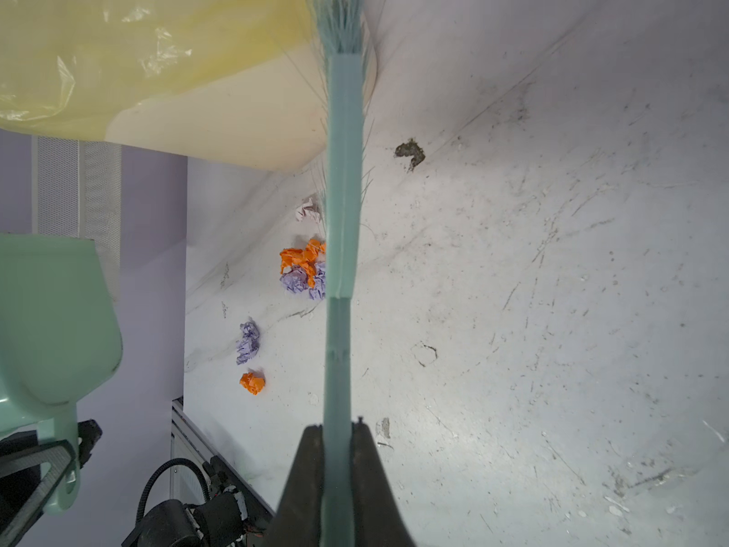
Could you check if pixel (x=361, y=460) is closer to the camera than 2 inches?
No.
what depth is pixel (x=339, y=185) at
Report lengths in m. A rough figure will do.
It's 0.08 metres away.
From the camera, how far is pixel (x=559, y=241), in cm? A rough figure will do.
That's 22 centimetres.
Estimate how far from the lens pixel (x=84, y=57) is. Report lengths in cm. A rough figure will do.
Roughly 16 centimetres from the viewpoint.
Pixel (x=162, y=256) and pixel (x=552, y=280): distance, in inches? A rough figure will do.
I get 27 inches.
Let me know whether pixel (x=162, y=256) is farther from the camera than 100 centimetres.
No.
